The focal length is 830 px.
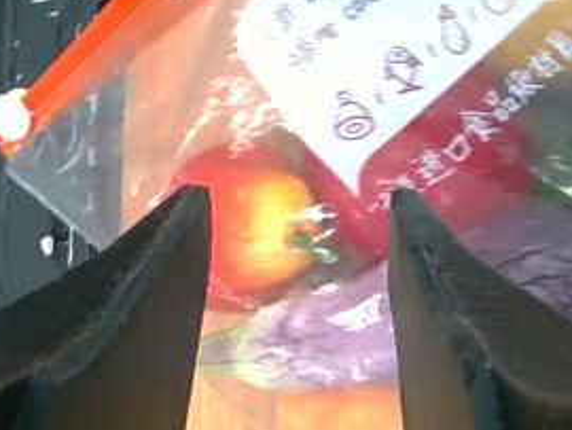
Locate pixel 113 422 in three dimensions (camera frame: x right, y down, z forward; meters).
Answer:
(-0.017, 0.020, 0.085)

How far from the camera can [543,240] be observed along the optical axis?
206 mm

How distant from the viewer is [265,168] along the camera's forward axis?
224 mm

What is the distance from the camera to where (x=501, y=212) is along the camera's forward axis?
0.21 metres

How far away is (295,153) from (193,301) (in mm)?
96

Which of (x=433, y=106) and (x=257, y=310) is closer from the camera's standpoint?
(x=433, y=106)

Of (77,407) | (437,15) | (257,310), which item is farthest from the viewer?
(257,310)

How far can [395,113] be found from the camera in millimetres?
207

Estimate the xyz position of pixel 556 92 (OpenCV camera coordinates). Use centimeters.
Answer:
(6.9, -3.1, 20.4)

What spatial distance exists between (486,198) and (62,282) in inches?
5.15

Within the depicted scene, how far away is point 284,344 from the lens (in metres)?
0.24

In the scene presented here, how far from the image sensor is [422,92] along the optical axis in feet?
0.68

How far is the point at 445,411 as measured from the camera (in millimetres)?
78

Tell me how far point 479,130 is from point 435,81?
0.02 metres

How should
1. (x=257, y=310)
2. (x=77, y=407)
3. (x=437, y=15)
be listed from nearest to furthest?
(x=77, y=407)
(x=437, y=15)
(x=257, y=310)

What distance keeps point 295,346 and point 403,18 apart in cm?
9.8

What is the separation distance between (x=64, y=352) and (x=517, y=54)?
157mm

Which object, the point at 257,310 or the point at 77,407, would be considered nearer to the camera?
the point at 77,407

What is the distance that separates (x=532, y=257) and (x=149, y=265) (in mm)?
128

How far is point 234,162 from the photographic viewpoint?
227 millimetres

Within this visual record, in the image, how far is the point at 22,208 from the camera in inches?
14.28

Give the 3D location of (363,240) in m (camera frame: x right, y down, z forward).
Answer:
(0.021, 0.006, 0.220)
